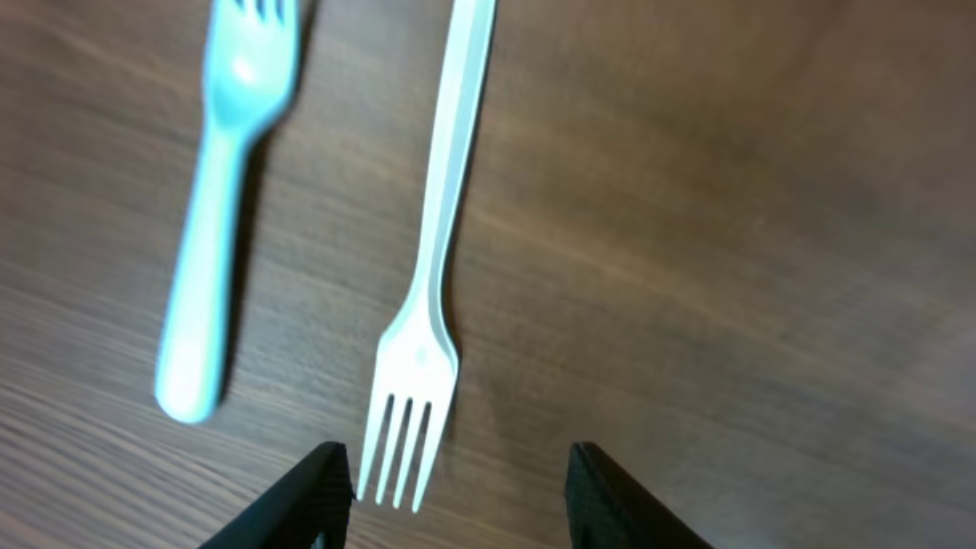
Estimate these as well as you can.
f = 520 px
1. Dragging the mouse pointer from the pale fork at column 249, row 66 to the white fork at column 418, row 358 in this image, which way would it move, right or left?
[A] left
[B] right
[B]
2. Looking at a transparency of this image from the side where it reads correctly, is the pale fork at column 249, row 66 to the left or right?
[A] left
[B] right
[A]
